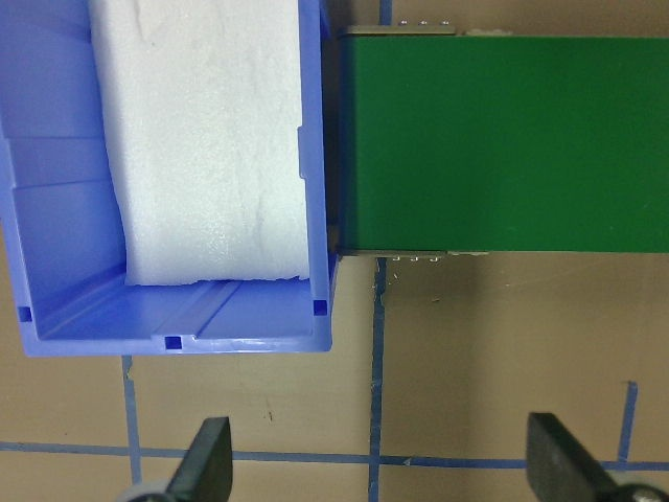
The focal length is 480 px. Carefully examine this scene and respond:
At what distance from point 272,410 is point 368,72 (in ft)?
1.056

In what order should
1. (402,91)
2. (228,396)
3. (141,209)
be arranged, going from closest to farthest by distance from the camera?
(402,91) < (141,209) < (228,396)

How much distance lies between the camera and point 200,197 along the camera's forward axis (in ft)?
1.299

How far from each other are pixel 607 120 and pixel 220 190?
293mm

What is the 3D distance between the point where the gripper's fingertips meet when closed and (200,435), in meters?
0.058

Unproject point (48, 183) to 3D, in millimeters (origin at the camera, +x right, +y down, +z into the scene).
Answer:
(-195, -47, 327)

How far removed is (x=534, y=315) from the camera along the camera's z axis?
1.449 feet

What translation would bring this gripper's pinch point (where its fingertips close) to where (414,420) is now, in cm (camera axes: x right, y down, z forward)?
(6.2, 10.5, 30.8)

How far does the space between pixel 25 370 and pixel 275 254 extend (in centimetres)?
28.8

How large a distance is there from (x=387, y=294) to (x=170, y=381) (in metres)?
0.227

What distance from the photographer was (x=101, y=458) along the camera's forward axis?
49.3 cm

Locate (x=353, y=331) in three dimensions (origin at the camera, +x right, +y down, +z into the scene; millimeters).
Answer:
(15, 73, 452)

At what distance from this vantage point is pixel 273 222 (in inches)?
15.68

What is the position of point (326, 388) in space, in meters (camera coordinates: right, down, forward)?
(-0.010, 0.130, 0.465)

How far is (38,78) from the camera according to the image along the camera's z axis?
0.321m

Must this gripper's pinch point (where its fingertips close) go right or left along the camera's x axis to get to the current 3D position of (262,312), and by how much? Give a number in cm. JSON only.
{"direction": "left", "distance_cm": 6.6}

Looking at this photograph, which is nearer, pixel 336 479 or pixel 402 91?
pixel 402 91

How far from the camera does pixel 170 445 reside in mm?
486

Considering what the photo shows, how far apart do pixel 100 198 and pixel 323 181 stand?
0.680 feet

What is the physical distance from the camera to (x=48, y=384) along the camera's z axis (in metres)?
0.477

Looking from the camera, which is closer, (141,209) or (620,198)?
(620,198)

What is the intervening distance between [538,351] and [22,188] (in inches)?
16.98

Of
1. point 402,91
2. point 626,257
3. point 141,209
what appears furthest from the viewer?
point 626,257

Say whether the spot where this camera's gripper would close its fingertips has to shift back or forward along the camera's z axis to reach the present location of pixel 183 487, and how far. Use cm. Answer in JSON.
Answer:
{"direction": "back", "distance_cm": 4.9}

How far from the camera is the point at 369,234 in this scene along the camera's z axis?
0.359 meters

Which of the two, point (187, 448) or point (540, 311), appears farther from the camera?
point (187, 448)

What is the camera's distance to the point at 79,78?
36.6cm
